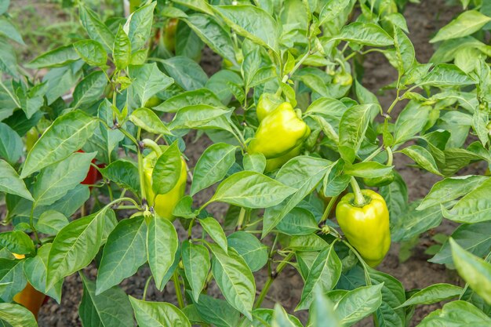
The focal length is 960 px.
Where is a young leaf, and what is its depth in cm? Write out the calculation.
Pixel: (251, 190)
Endpoints: (216, 190), (294, 191)
Apparent span = √((294 − 216)² + (191 − 190)²) = 78 px
Real span ≈ 9.1 cm
Depth = focal length × real span / apparent span = 960 × 9.1 / 78 = 112.0 cm
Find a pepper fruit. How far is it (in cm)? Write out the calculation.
Pixel: (365, 225)
Endpoints: (352, 193), (379, 263)
Apparent span = √((379 − 352)² + (263 − 193)²) = 75 px
Real span ≈ 9.6 cm
Depth = focal length × real span / apparent span = 960 × 9.6 / 75 = 122.9 cm
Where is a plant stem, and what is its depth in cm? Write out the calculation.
Pixel: (272, 279)
Endpoints: (254, 307), (292, 252)
Apparent span = √((292 − 254)² + (307 − 252)²) = 67 px
Real span ≈ 9.0 cm
Depth = focal length × real span / apparent span = 960 × 9.0 / 67 = 129.0 cm
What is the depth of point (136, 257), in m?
1.150
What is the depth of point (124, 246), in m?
1.152
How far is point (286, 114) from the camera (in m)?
1.230
